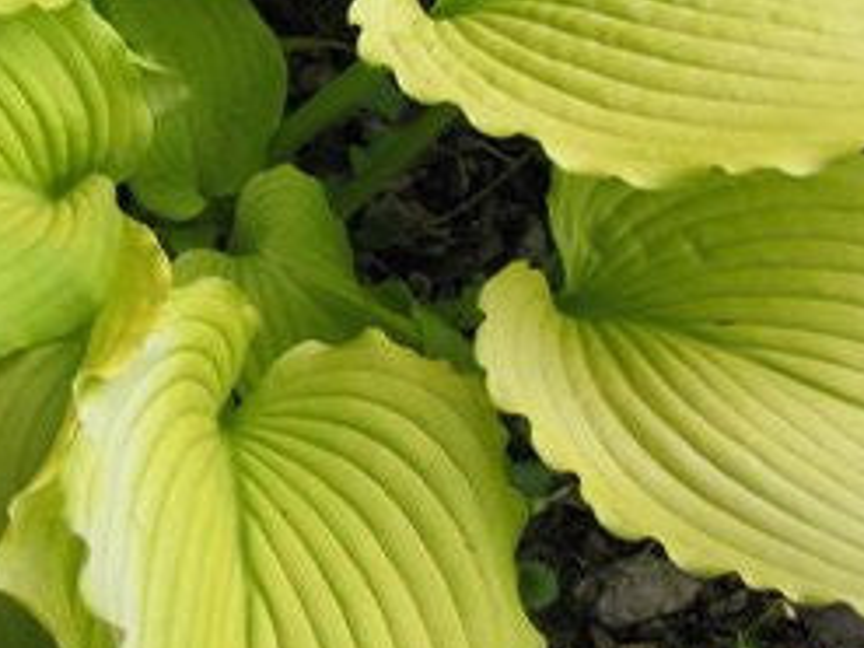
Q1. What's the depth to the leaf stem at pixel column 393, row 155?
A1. 91.7 cm

